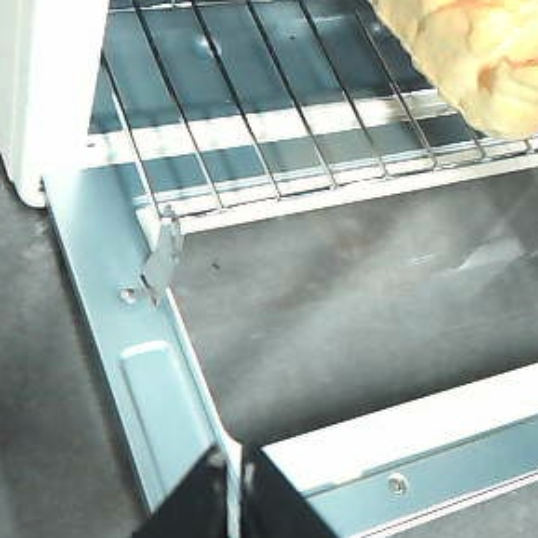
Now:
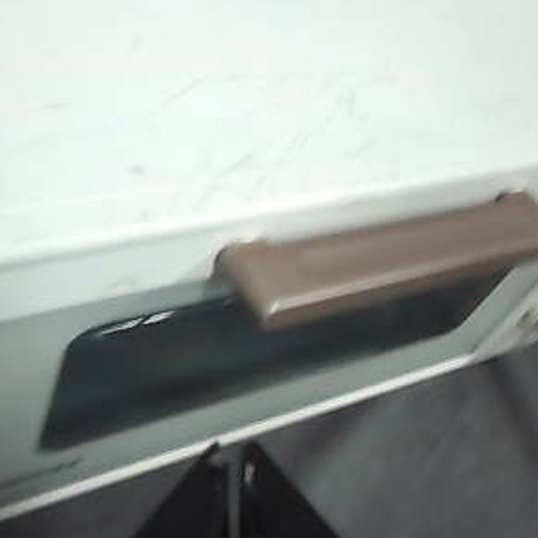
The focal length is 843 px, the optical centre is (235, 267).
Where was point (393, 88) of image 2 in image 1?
out of view
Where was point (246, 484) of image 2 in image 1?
on the gripper
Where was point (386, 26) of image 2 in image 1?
out of view
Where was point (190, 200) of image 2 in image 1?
out of view
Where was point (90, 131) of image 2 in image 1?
out of view
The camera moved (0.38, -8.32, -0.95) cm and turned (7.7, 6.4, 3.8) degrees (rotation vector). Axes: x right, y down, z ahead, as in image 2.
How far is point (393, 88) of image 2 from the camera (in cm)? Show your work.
Match in image 1: out of view, so can't triangulate
Depth by eye ≈ 30.4 cm
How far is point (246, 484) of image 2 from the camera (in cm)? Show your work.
Match in image 1: it moves with the camera, so can't triangulate
Depth by eye ≈ 10.5 cm
